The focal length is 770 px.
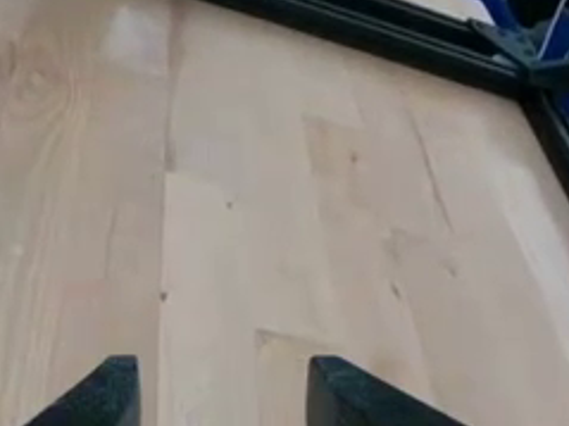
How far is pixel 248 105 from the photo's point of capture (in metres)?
0.507

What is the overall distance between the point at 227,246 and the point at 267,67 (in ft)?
0.634

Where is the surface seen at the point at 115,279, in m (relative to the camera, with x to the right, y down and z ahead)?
(-0.080, 0.031, 0.351)

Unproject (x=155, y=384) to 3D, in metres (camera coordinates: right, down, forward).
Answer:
(-0.055, 0.073, 0.319)

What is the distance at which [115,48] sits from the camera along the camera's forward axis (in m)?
0.491

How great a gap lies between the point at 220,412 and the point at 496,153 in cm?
34.9

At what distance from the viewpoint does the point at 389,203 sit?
0.493m

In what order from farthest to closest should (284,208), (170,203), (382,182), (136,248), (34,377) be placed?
1. (382,182)
2. (284,208)
3. (170,203)
4. (136,248)
5. (34,377)

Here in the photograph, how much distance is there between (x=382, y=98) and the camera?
586 millimetres

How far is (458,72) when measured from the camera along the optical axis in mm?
655

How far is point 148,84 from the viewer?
47.6 centimetres

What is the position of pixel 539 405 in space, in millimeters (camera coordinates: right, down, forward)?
(128, 100, 418)

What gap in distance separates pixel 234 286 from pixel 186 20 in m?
0.249

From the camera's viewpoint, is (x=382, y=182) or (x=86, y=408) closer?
(x=86, y=408)

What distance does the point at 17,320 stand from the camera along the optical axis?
1.018 ft

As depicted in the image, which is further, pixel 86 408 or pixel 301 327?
pixel 301 327

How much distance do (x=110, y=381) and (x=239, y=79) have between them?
1.466 ft

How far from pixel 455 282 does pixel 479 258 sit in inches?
1.43

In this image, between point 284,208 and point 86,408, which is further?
point 284,208

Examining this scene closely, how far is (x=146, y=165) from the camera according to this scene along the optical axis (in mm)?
420

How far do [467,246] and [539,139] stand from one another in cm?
18.9

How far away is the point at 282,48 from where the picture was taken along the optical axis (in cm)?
58.2

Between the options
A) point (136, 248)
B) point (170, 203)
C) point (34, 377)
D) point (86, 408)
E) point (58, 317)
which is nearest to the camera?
point (86, 408)
